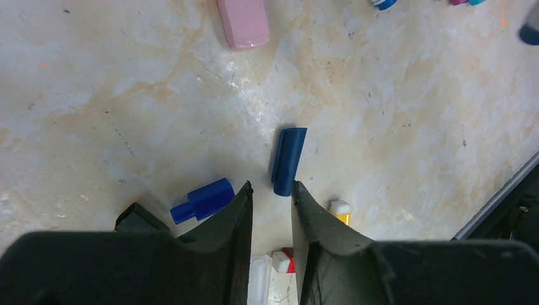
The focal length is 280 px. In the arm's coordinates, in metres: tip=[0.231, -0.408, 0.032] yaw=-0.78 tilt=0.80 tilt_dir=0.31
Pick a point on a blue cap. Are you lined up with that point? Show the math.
Blue cap: pixel (292, 135)
Where the gripper would land if it went straight down: (261, 180)
Error right in the picture ≈ 0.015 m
Error up in the picture ≈ 0.027 m
Picture right, in the arm's axes = (cos(yaw), sin(yaw)) = (cos(-0.78), sin(-0.78)) = (0.711, -0.703)
Picture up, in the arm's axes = (-sin(yaw), cos(yaw)) = (0.703, 0.711)
Move = error right · picture right + error up · picture up = 0.015 · (0.711, -0.703) + 0.027 · (0.703, 0.711) = (0.030, 0.009) m
Target = tip + move = (0.231, -0.408) + (0.030, 0.009) = (0.261, -0.399) m
Distance to move = √(0.030² + 0.009²) = 0.031 m
Lined up (within 0.02 m)? 0.031 ≥ 0.02, so no
